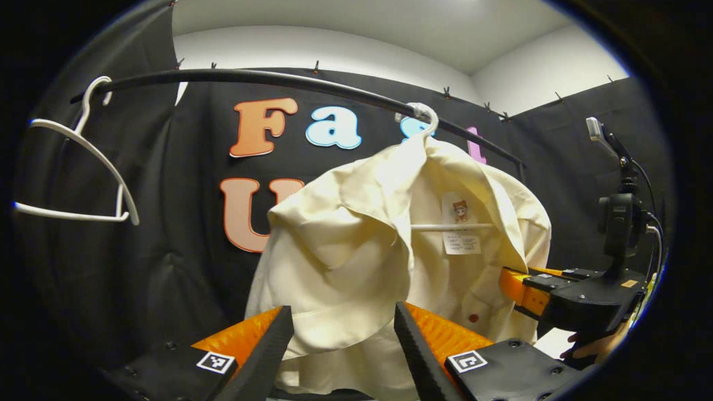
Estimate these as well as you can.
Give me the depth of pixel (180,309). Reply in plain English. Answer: It's roughly 20.1 inches from the lens.
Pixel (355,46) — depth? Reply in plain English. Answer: 59.4 inches from the camera.
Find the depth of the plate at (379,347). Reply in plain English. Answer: I don't see a plate.
